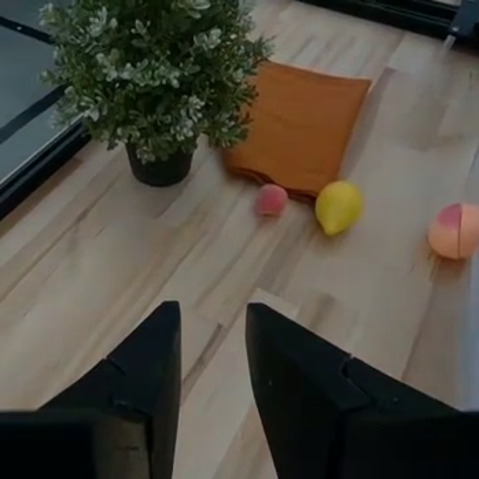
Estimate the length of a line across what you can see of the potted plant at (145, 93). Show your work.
True size ~ 15.2 cm
Edge pixels: (65, 93), (255, 93)
Apparent size = 255 - 65 = 190 px
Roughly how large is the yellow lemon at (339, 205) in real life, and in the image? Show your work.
True size ~ 4.5 cm
Edge pixels: (316, 217), (360, 195)
Apparent size = sqrt((360 - 316)**2 + (217 - 195)**2) = 49 px
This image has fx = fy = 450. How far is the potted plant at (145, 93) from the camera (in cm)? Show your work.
Depth = focal length * true size / apparent size = 450 * 15.2 / 190 = 36.0 cm
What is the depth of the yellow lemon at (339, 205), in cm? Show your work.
Depth = focal length * true size / apparent size = 450 * 4.5 / 49 = 41.3 cm
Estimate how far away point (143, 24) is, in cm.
32.6
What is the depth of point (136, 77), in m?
0.32
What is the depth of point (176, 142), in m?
0.35
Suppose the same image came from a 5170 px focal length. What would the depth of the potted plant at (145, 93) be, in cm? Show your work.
Depth = focal length * true size / apparent size = 5170 * 15.2 / 190 = 413.6 cm
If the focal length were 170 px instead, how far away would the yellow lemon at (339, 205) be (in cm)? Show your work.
Depth = focal length * true size / apparent size = 170 * 4.5 / 49 = 15.6 cm
